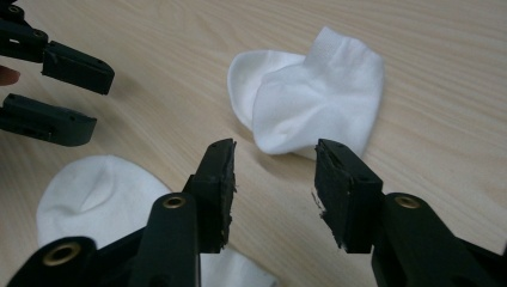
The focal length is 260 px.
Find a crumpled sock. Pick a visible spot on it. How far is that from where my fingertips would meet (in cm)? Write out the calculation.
Where the fingertips would meet: at (273, 158), depth ≈ 11.2 cm
Crumpled sock: at (311, 95), depth ≈ 17.0 cm
Forward = object depth - fingertip depth = 17.0 - 11.2 = 5.8 cm
Right of the fingertips ≈ 2.9 cm
Down from the fingertips ≈ -3.8 cm
Straight-line distance = sqrt(forward^2 + right^2 + down^2) = sqrt(5.8^2 + 2.9^2 + (-3.8)^2) = 7.5 cm
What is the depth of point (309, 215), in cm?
14.7
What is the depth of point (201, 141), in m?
0.181
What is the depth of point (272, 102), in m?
0.166
